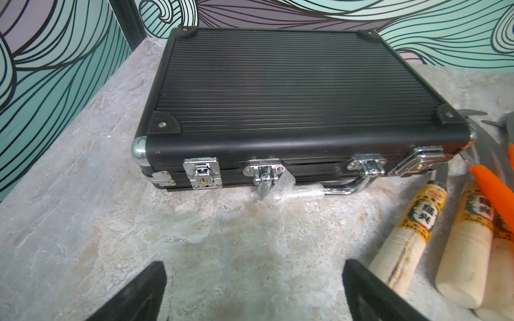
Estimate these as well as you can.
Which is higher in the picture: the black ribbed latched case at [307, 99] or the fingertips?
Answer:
In the picture, the black ribbed latched case at [307, 99] appears higher than the fingertips.
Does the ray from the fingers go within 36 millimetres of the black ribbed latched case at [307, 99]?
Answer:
no
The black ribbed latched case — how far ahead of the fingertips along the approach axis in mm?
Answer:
118 millimetres from the fingertips.
